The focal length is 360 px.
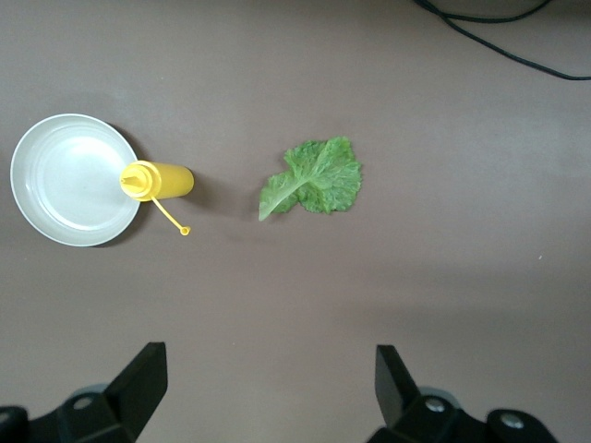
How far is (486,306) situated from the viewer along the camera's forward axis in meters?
0.575

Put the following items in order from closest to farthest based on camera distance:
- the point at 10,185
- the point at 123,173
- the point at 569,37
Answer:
the point at 123,173 < the point at 569,37 < the point at 10,185

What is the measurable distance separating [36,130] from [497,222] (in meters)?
0.713

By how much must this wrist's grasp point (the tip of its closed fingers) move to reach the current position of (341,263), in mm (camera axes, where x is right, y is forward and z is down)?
(80, 405, 5)

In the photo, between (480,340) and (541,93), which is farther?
(480,340)

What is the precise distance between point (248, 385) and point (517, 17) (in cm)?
70.6

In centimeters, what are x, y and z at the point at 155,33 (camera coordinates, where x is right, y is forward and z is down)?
(-21.1, 52.5, -28.1)

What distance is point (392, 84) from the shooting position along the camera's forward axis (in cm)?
53.2

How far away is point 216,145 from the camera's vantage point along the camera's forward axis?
54.7 cm

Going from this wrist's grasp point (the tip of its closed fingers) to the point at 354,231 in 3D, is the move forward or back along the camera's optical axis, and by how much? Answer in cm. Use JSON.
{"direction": "forward", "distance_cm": 39.9}

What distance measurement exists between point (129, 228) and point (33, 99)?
9.51 inches

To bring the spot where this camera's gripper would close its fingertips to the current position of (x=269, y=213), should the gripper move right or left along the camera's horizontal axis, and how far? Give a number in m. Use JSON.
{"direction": "left", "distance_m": 0.030}

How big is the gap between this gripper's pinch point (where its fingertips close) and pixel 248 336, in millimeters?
447

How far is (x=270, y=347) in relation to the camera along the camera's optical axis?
1.932ft

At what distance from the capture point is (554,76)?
0.528m

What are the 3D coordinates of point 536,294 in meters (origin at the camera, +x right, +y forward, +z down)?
(0.387, 0.572, 0.116)

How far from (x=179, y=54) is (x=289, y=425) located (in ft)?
2.050

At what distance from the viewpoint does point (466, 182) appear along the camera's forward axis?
1.804 feet

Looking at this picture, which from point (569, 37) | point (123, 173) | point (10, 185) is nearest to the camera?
point (123, 173)

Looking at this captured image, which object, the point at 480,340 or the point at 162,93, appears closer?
the point at 162,93

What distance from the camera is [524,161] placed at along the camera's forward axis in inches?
21.45

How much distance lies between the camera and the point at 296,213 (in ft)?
1.837

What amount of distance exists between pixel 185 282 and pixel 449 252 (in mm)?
425

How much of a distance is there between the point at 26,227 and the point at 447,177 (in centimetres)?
67.0

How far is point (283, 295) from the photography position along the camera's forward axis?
0.577 m

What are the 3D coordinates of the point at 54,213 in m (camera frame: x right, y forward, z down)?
(-0.381, 0.553, -0.015)
